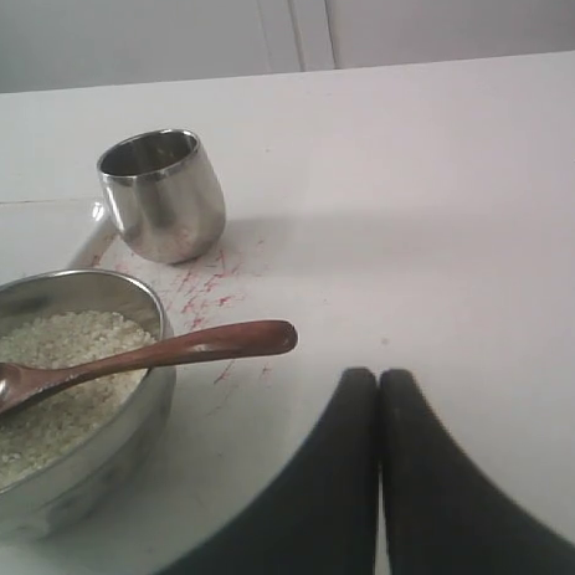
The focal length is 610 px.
What gripper opening do I need for the steel cup? Roughly is fine. Reply in plain English. Answer: 75 millimetres
What depth would a depth sensor at the camera report for the dark wooden spoon? Roughly is fine. Reply in plain English. Answer: I'd estimate 266 millimetres.
Which lies at a shorter distance from the camera: the metal bowl or the steel cup? Reply in plain English. Answer: The metal bowl is closest.
